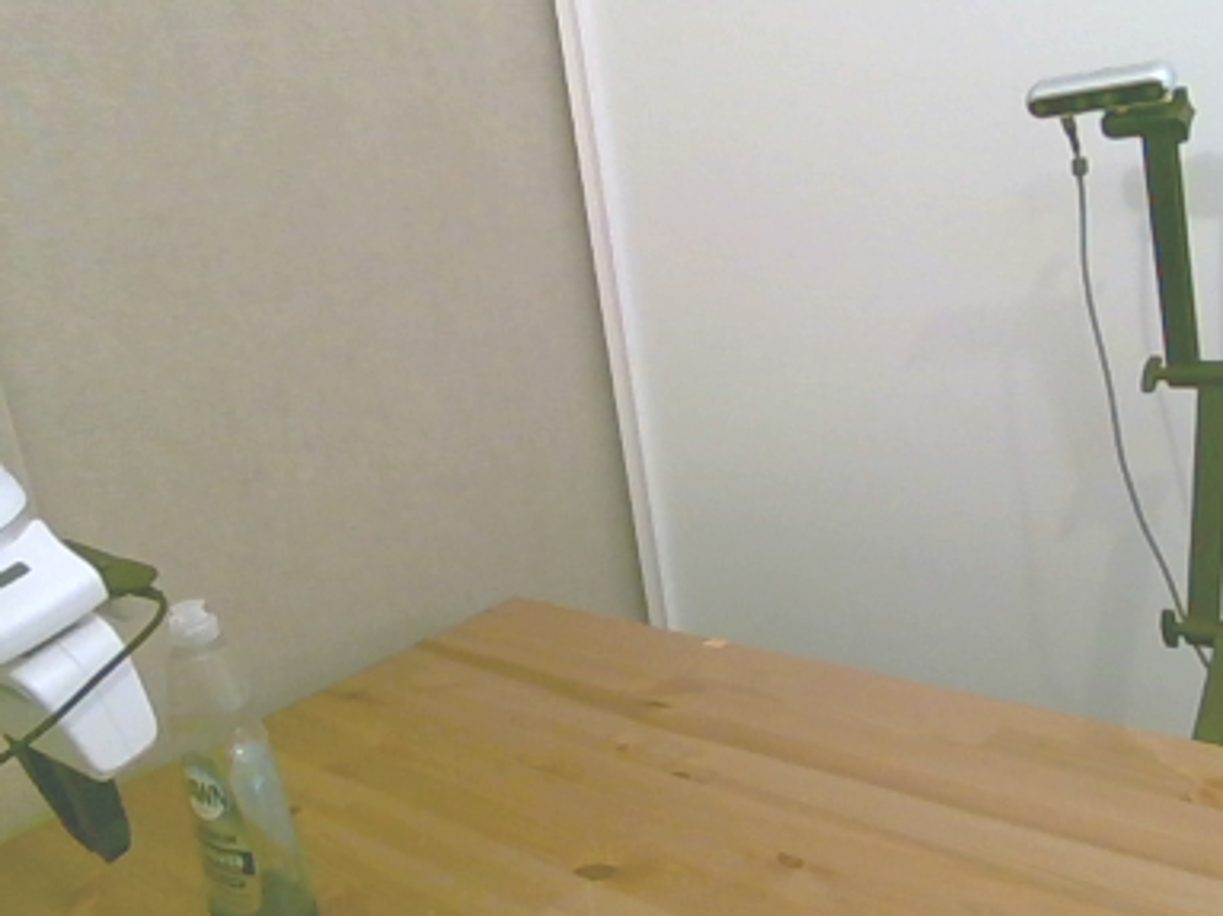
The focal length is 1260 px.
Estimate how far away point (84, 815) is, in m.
0.710
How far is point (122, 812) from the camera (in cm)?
73.2
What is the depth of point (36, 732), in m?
0.660
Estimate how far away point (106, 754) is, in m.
0.634
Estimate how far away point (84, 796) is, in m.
0.707
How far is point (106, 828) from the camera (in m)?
0.726
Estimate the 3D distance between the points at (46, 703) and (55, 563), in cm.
7.1
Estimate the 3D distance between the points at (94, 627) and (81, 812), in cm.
14.3
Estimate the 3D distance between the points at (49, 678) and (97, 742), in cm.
4.1
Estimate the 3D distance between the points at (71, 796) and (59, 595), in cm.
15.3
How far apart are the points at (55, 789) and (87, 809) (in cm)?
3.3
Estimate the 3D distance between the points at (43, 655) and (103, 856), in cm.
17.7
